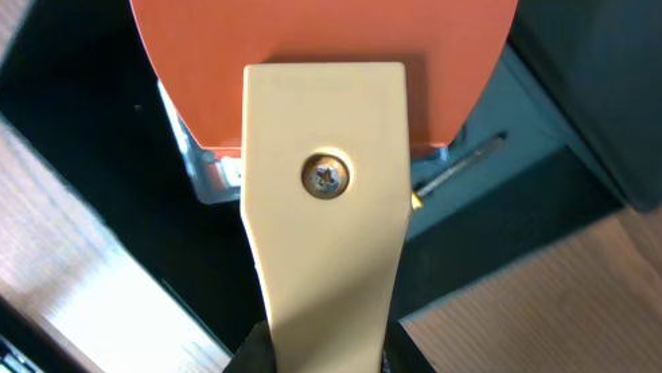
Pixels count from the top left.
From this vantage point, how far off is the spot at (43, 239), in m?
~0.325 m.
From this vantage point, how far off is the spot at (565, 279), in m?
~0.243 m.
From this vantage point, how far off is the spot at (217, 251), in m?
~0.245 m.
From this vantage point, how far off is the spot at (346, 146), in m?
~0.078 m.
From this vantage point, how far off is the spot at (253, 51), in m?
~0.083 m.
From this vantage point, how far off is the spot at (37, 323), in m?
~0.366 m.
